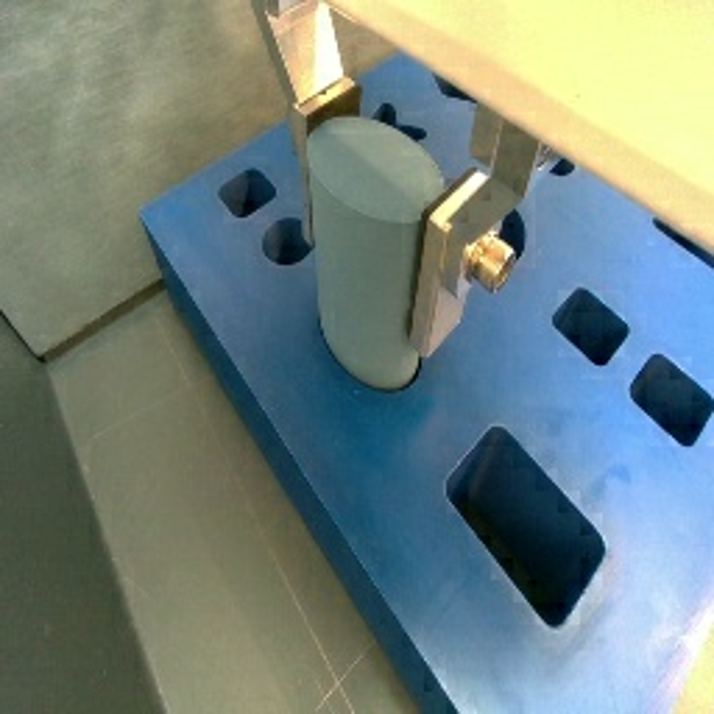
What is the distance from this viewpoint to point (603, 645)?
11.4cm

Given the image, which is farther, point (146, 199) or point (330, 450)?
point (146, 199)

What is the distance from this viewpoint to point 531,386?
150 millimetres

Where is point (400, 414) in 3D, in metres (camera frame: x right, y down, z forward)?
(0.017, 0.014, 0.147)

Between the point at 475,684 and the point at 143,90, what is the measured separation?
0.821 ft

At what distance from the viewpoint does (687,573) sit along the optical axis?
12.2cm

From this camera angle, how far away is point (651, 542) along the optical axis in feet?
0.412

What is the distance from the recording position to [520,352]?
15.6cm

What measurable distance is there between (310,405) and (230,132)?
159 mm

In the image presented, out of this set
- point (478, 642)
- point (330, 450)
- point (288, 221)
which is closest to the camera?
point (478, 642)

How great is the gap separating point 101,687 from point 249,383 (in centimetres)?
8.6

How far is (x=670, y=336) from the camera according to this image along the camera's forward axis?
160 millimetres

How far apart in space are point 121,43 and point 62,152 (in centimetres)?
5.2

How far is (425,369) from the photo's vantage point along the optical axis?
155 millimetres

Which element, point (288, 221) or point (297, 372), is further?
point (288, 221)

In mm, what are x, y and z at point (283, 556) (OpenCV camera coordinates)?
(-26, 59, 176)

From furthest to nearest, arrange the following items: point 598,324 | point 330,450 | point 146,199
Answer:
point 146,199
point 598,324
point 330,450

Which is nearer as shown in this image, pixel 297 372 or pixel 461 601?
pixel 461 601

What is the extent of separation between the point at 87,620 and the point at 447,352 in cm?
14.4

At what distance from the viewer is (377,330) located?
132mm

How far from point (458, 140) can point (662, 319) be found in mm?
107

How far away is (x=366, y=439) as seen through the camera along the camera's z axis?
143 mm

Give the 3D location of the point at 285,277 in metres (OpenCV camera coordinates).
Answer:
(-0.025, -0.025, 0.177)
